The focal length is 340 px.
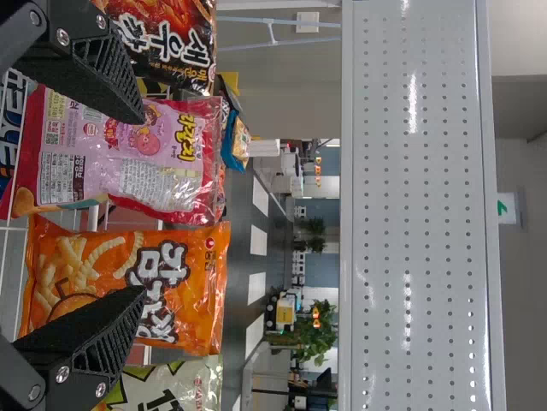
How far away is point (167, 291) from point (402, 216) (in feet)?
0.976

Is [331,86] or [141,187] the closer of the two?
[141,187]

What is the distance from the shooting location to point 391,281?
412mm

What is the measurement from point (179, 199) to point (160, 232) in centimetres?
4.8

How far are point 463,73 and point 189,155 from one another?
368mm

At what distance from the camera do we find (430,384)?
1.289 feet

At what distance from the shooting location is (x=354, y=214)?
426 millimetres

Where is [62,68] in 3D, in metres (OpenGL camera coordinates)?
(-0.070, 0.045, -0.110)

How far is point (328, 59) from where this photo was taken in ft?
5.629

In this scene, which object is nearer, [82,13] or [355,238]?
[82,13]

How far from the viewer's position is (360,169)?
43.1 centimetres

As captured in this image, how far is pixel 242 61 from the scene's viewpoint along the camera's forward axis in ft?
5.798

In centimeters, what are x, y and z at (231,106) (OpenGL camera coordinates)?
(-22.4, 47.1, -163.4)

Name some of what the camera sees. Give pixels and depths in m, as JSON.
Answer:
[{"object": "pink bag", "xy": [128, 158], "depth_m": 0.379}]

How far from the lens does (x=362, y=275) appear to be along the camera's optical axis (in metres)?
0.416

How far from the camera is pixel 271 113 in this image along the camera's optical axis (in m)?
2.041

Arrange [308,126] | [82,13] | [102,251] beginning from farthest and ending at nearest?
[308,126], [102,251], [82,13]

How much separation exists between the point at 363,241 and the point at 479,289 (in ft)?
0.482
